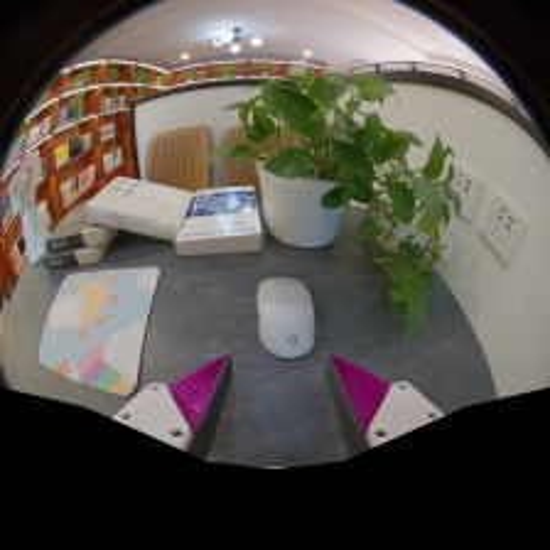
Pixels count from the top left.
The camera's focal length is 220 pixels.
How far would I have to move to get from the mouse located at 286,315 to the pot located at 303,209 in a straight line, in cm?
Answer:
My estimate is 16 centimeters.
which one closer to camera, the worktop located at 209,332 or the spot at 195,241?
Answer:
That would be the worktop located at 209,332.
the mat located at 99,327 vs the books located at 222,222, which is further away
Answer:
The books is the more distant one.
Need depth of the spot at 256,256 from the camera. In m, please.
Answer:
Depth: 0.34 meters.
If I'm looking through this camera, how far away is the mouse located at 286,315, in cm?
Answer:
Around 22 centimeters.
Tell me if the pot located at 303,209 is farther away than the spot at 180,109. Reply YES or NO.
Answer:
NO
